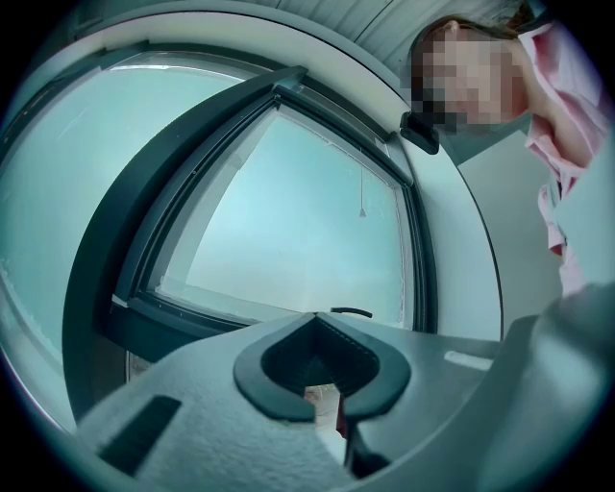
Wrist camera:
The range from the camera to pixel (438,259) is 20.3 inches.
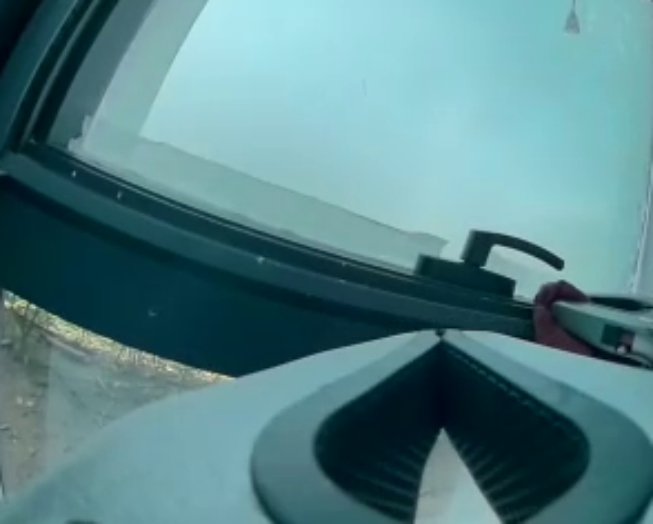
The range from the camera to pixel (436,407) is 4.2 inches.
